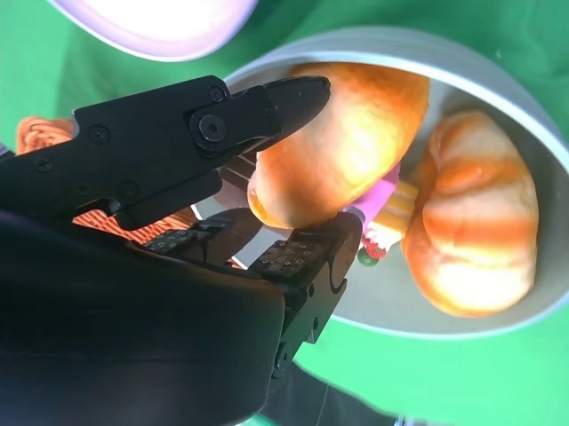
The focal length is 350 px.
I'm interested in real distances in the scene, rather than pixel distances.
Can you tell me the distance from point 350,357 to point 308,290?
0.53 metres

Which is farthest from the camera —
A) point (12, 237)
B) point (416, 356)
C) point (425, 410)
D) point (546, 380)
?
point (425, 410)

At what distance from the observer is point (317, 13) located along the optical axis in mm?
191

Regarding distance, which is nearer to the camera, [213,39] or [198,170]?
[198,170]

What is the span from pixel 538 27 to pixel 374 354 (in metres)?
0.47

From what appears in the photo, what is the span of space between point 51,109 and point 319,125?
35.0 centimetres

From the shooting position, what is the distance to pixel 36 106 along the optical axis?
0.35 meters

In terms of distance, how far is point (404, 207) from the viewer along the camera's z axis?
0.19 metres

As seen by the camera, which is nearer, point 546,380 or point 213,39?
point 213,39

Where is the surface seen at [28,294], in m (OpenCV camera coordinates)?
(-0.038, 0.012, 0.049)

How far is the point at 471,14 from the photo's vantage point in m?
0.17

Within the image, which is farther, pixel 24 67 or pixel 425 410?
pixel 425 410

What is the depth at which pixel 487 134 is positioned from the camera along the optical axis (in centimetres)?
16.2

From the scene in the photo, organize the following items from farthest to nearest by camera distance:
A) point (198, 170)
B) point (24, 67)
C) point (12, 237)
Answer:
point (24, 67) > point (198, 170) > point (12, 237)

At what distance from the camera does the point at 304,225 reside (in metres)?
0.13

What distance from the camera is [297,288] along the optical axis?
9.4cm

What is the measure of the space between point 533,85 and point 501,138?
0.05 metres

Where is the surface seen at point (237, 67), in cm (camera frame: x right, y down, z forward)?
(-3.5, -9.9, 23.3)

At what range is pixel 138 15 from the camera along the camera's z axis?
22.3cm

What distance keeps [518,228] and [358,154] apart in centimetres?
8.8

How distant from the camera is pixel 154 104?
0.07 metres

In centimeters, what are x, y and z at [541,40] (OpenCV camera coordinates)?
(12.1, -8.2, 16.3)

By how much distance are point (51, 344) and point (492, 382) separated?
548 mm
